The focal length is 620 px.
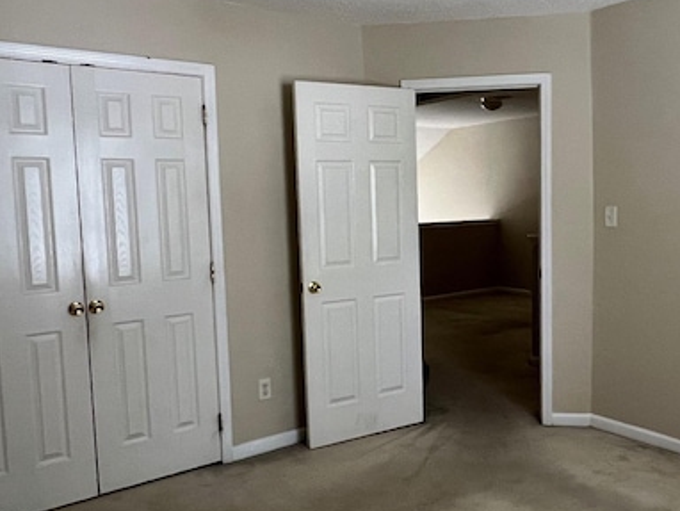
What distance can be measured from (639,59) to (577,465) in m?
2.14

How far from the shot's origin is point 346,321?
3.56 metres

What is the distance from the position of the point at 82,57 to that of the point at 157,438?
183cm

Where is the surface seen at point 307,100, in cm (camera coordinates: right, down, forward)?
(-16, -83, 337)

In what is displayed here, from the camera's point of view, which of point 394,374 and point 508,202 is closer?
point 394,374

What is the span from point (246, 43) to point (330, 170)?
2.56 feet

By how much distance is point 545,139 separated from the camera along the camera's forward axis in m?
3.45

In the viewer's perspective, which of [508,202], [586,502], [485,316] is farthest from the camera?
[508,202]

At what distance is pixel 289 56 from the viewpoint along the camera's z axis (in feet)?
11.4

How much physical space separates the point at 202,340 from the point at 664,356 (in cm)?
243

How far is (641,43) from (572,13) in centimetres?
46

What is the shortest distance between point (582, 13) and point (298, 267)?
215cm

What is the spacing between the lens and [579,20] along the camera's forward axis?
333 cm

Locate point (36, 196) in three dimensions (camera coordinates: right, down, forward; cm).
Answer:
(-128, -25, 287)

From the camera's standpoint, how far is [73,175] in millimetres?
2938

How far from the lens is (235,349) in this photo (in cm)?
342

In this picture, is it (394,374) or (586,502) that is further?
(394,374)

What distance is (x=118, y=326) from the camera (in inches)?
122

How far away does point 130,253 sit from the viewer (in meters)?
3.09

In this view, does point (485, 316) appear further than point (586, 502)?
Yes

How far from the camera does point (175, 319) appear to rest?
127 inches

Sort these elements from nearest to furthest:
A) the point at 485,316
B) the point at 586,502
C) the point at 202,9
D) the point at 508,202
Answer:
1. the point at 586,502
2. the point at 202,9
3. the point at 485,316
4. the point at 508,202

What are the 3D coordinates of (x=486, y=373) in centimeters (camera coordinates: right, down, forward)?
(117, 93, 479)
